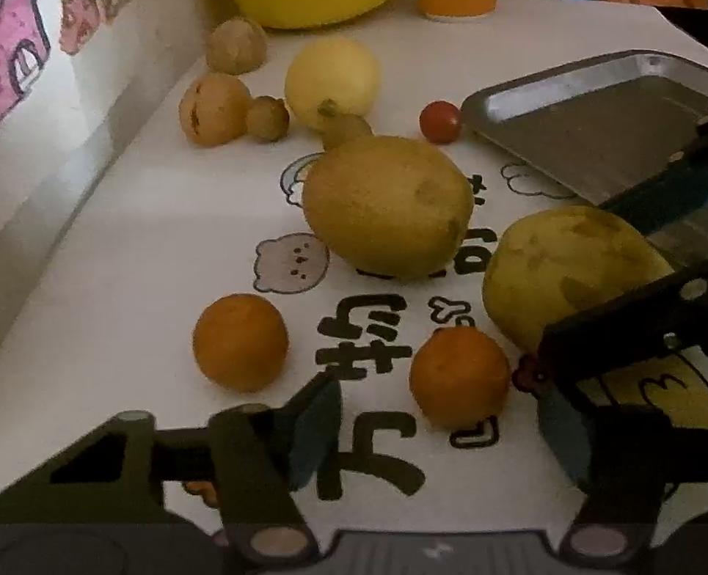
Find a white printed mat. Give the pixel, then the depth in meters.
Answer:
[155,257], 0.239 meters

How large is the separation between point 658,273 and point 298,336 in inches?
4.84

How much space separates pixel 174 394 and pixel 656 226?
17.7cm

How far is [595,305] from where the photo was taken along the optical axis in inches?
5.36

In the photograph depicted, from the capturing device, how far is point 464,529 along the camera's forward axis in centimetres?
13.7

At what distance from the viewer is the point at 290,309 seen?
0.207 meters

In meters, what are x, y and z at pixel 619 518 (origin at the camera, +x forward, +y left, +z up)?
(0.061, -0.033, -0.031)

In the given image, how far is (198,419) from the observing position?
0.172 m

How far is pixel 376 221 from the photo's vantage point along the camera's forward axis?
18.2 centimetres

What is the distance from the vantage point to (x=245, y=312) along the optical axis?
0.172 m

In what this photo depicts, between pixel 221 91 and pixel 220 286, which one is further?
pixel 221 91

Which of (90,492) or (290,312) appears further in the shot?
(290,312)

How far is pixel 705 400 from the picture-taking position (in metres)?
0.152

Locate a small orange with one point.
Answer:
[459, 378]

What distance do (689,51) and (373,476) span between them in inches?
18.56

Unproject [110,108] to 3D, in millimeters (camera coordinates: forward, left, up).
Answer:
(305, 157, 107)

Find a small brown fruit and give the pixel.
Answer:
[346, 125]

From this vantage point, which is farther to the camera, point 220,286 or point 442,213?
point 220,286

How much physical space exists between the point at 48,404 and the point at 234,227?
11.7 centimetres

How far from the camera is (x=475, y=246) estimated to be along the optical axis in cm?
22.3
